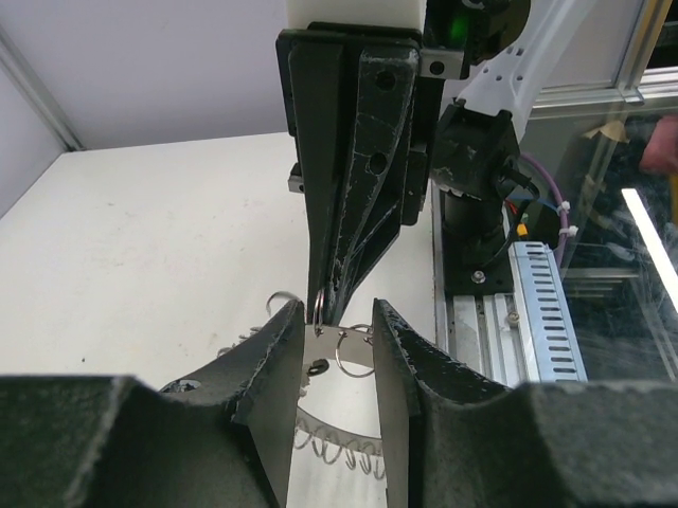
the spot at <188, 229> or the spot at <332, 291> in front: spot at <332, 291>
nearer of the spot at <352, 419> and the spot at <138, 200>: spot at <352, 419>
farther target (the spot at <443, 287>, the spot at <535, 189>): spot at <443, 287>
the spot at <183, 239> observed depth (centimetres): 56.7
